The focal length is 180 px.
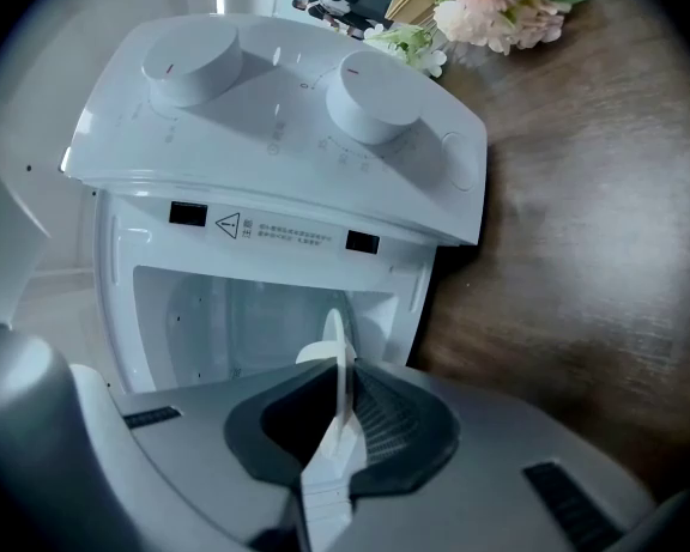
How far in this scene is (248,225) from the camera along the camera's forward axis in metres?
0.092

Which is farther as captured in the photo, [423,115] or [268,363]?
[268,363]

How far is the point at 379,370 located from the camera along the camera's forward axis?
3.59 inches

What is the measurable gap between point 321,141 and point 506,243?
0.129m

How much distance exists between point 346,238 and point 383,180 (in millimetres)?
45

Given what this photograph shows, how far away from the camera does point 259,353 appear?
37.4 centimetres

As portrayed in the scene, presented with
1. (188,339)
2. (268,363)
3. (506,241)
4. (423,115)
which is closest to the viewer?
(423,115)

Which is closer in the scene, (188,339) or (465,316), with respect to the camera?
(465,316)

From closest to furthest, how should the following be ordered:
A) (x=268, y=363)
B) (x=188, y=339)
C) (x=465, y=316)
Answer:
(x=465, y=316)
(x=188, y=339)
(x=268, y=363)

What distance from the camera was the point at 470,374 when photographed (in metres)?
0.109

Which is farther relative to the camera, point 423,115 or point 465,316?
point 465,316

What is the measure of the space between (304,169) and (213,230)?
0.062 m

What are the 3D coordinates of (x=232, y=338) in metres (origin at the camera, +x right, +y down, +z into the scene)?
(-0.237, 0.132, 0.341)

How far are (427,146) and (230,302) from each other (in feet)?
1.266

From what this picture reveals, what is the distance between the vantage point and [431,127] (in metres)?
0.076

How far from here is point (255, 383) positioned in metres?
0.068

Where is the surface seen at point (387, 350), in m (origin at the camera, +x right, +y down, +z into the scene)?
(0.035, 0.062, 0.142)

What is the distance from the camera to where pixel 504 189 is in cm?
9.7

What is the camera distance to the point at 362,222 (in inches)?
4.09

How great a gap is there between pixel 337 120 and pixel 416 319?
0.477ft

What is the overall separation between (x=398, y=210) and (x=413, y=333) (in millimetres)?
111

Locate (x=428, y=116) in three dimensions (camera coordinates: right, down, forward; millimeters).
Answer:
(45, -88, 74)

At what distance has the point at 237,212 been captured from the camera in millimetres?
88
